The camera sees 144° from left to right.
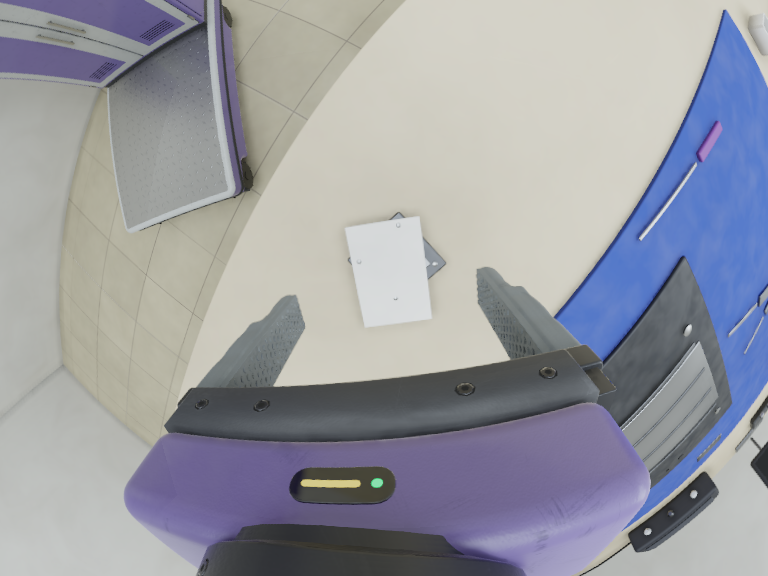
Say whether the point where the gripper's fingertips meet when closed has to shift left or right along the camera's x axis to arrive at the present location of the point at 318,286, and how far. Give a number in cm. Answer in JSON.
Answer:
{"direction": "left", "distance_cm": 6.0}

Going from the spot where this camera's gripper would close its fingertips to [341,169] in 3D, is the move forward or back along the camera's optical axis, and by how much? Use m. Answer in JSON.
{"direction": "forward", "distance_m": 0.045}

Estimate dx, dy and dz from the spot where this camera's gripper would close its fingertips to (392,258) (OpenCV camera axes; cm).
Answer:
(0.5, -3.1, 6.2)

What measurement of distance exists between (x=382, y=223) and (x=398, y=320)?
86 millimetres

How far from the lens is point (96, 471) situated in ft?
3.544

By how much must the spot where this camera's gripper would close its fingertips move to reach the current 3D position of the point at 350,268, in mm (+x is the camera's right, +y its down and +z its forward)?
(-30, -24, 74)

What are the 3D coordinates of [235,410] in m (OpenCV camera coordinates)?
(-0.039, 0.032, 0.069)

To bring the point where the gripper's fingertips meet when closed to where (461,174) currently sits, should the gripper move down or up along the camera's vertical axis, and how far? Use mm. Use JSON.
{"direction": "up", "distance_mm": 98}

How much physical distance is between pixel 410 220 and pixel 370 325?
0.322ft

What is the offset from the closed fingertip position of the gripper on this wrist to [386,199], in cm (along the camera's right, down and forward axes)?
(0.0, -7.8, 5.3)

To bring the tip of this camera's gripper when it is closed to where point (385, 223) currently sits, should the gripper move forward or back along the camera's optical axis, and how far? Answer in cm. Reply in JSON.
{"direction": "forward", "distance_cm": 5.3}

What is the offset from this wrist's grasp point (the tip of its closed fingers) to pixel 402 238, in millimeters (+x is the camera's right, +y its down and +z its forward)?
(13, -47, 56)

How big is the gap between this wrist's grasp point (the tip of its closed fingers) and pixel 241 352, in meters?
0.093

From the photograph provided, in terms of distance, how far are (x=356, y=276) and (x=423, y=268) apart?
56 millimetres

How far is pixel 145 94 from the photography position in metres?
0.646

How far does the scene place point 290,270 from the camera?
26.2 centimetres

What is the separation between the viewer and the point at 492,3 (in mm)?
170

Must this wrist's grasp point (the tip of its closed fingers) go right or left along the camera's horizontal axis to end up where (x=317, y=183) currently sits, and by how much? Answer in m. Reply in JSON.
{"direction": "left", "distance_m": 0.056}

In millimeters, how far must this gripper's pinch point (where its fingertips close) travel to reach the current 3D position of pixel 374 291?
74

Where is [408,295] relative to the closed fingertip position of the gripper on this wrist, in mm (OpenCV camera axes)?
(19, -1, 73)
